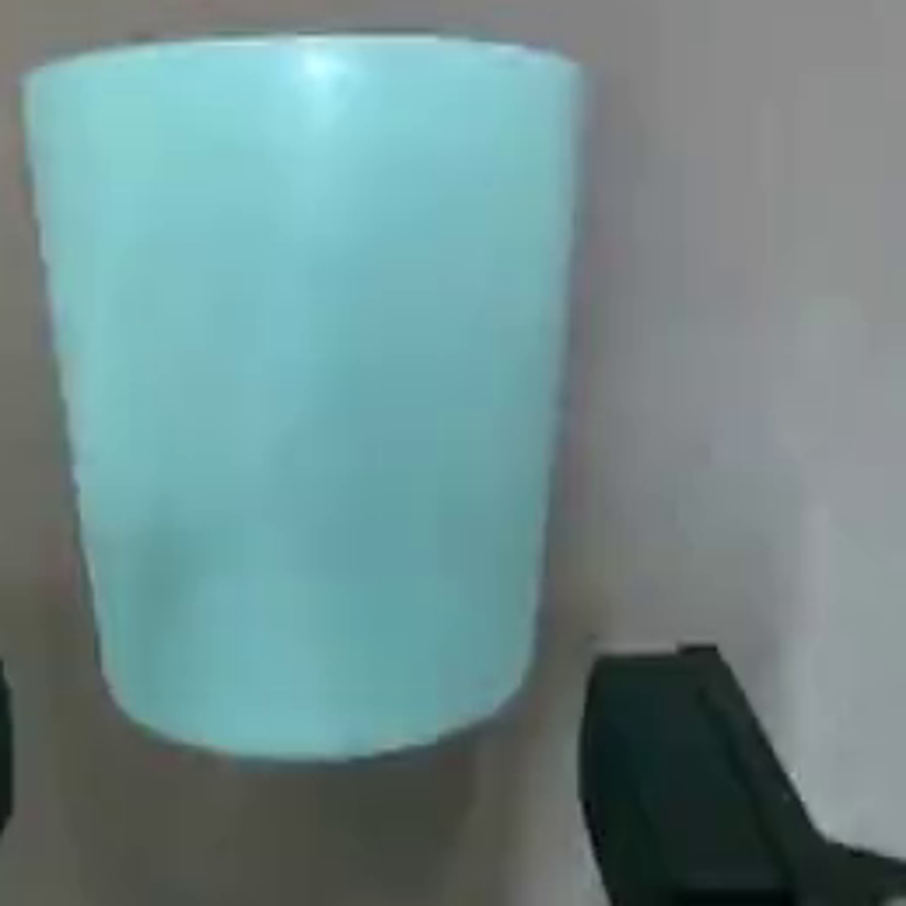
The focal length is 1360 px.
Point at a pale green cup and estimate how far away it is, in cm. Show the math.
Pixel: (306, 239)
Edge pixels: (302, 36), (302, 757)
Size in the image = 757 - 36 = 721 px
Actual size ~ 8.3 cm
Depth = focal length * actual size / size in the image = 1360 * 8.3 / 721 = 15.7 cm
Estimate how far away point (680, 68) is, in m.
0.218
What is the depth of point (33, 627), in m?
0.212
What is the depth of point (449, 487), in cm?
15.8
